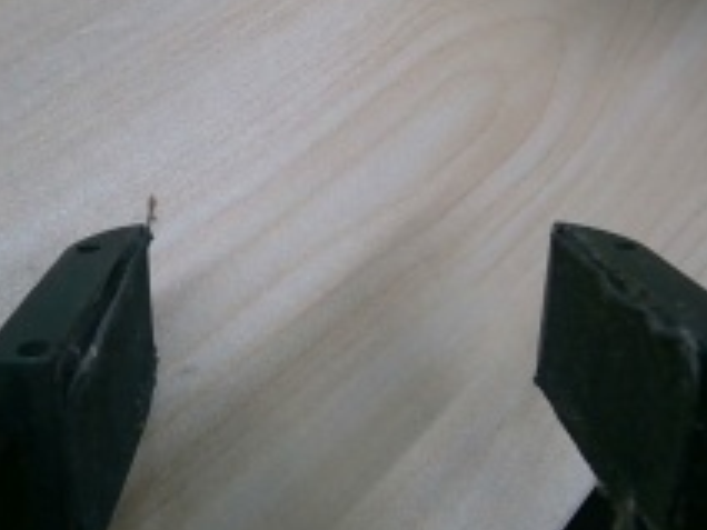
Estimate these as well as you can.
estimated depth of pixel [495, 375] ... 12.6 cm
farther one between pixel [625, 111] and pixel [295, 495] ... pixel [625, 111]
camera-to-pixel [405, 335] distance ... 12.4 cm
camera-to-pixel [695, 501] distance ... 7.1 cm
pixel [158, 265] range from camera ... 11.5 cm
